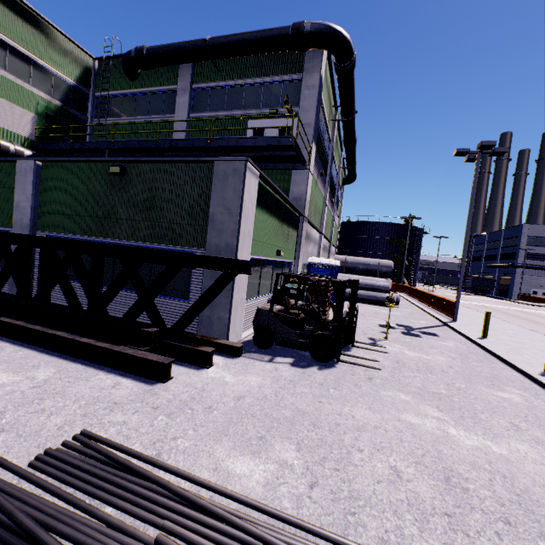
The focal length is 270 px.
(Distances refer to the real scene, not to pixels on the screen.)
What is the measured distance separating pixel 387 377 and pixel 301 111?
1389 cm

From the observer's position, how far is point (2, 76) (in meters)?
14.6

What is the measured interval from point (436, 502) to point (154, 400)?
4.15m

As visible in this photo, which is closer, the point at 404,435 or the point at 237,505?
the point at 237,505

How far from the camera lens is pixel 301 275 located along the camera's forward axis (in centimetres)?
822

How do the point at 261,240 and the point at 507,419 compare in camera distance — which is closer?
the point at 507,419

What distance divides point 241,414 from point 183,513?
1.92m

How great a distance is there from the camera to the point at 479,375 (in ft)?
25.1

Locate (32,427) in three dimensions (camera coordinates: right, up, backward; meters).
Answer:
(-3.18, -2.06, -3.61)

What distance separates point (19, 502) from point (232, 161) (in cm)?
706

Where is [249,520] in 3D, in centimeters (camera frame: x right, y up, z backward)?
(-22, -237, -261)

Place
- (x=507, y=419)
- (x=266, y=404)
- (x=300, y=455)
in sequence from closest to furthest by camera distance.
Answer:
1. (x=300, y=455)
2. (x=266, y=404)
3. (x=507, y=419)

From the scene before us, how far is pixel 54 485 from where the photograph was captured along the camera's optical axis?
2.73 meters

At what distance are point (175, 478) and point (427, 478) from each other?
3.14m

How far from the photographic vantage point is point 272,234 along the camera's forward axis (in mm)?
10602

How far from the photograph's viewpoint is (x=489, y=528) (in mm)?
2889

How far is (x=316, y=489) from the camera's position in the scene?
3141 mm

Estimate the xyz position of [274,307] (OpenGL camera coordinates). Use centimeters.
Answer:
(6, -105, -807)

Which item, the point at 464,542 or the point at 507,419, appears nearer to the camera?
the point at 464,542

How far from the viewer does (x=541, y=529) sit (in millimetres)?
2949

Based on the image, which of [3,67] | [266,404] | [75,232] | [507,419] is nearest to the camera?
[266,404]

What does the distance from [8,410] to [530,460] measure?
25.4 feet

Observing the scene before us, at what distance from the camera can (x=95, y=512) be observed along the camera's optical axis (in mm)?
2518
